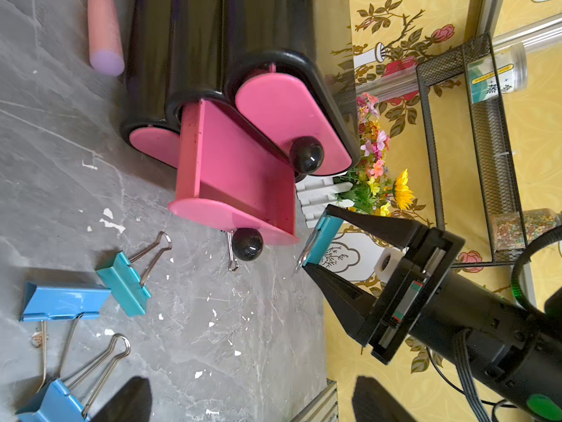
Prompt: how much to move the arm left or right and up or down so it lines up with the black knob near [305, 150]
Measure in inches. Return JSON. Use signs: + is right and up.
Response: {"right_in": 1.9, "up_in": 1.7}

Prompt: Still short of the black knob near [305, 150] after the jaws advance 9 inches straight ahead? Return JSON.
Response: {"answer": false}

